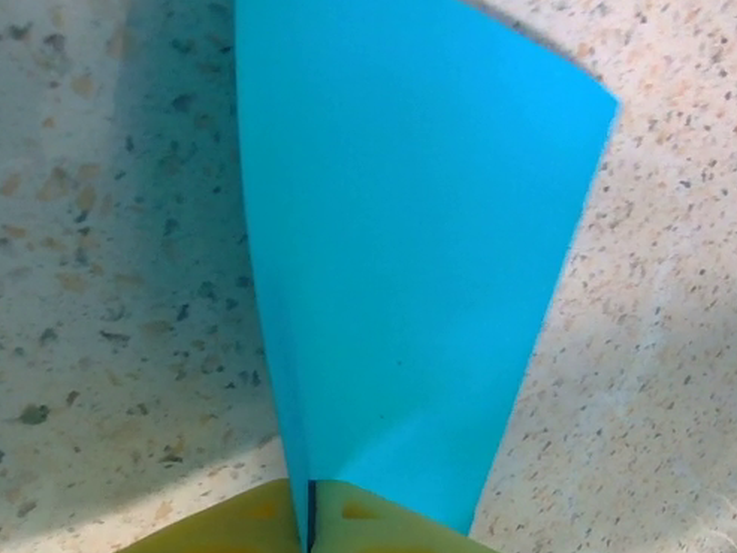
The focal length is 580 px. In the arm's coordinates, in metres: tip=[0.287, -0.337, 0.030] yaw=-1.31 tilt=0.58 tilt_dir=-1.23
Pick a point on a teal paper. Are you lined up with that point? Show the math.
Teal paper: pixel (423, 147)
Spot straight below the gripper: (256, 448)
Gap right in the picture ≈ 0.032 m
Gap up in the picture ≈ 0.051 m
Picture right, in the arm's axes = (cos(yaw), sin(yaw)) = (cos(-1.31), sin(-1.31)) = (0.258, -0.966)
Picture up, in the arm's axes = (-sin(yaw), cos(yaw)) = (0.966, 0.258)
Move = gap right * picture right + gap up * picture up = 0.032 * (0.258, -0.966) + 0.051 * (0.966, 0.258) = (0.058, -0.018) m
New position = tip + move = (0.287, -0.337) + (0.058, -0.018) = (0.345, -0.355) m
Distance to move = sqrt(0.058^2 + (-0.018)^2) = 0.061 m
Lined up (within 0.02 m)? 0.061 >= 0.02, so no
